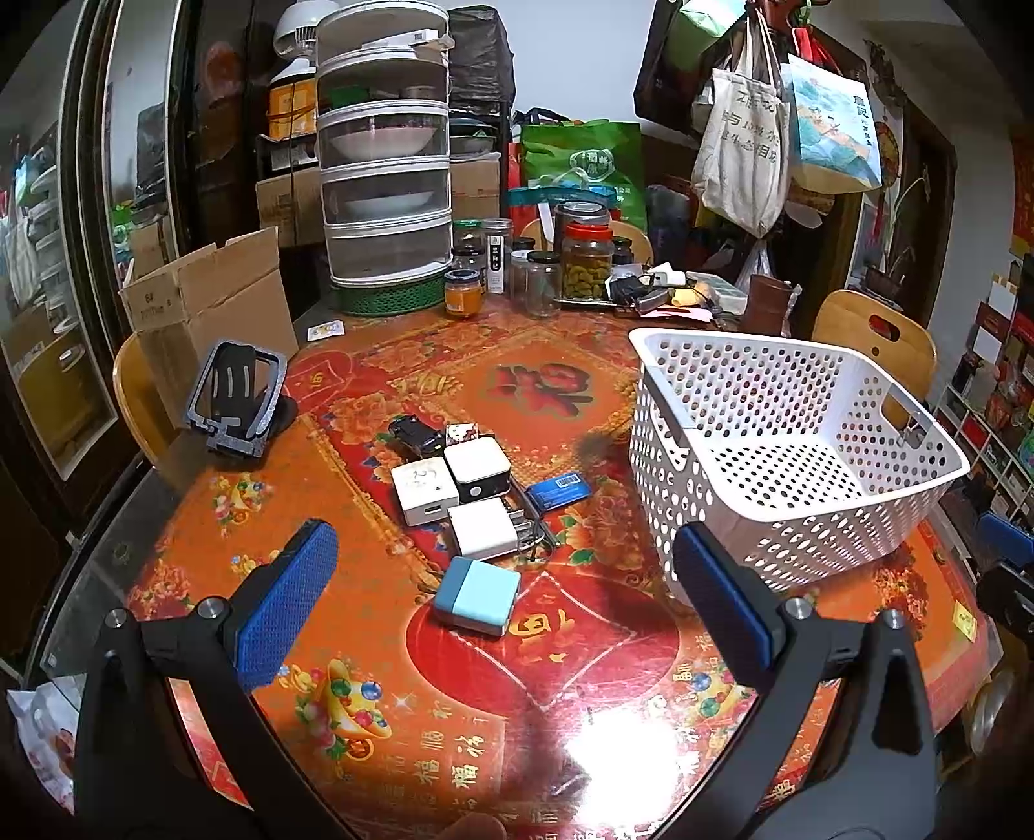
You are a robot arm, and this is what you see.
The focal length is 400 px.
### Is the claim 'the cardboard box at [289, 199] is not on the left side of the photo' correct?
no

### Does the part of the basket at [770, 441] fall inside the left half of the frame?
no

